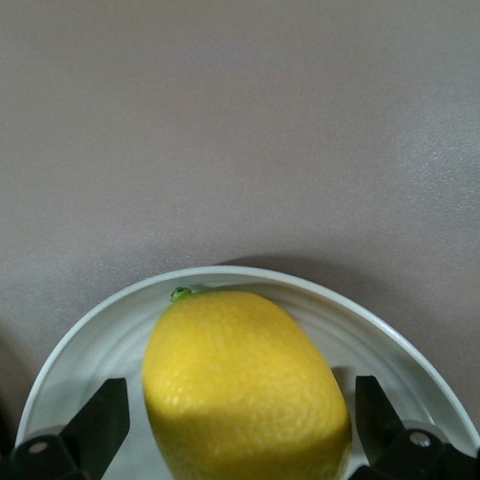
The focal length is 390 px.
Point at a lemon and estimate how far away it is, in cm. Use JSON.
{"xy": [244, 399], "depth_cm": 11.3}
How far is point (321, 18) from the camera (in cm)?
16.2
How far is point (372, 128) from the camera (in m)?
0.16
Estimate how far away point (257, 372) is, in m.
0.12
